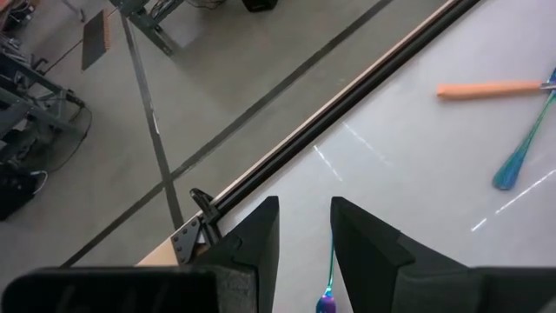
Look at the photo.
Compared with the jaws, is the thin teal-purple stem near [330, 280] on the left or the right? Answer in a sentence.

Aligning the TCP with the thin teal-purple stem near [330, 280] requires a shift to the right.

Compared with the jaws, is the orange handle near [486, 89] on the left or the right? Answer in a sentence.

Aligning the TCP with the orange handle near [486, 89] requires a shift to the right.

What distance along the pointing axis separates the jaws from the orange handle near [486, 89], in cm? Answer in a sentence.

In the pointing direction, the distance still to close between the jaws and the orange handle near [486, 89] is 27.8 cm.

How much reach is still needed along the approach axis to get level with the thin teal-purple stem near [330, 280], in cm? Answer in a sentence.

Counting only the direction the gripper points, the thin teal-purple stem near [330, 280] is ahead of the jaw tips by 17.9 cm.

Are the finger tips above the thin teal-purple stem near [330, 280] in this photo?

Yes.

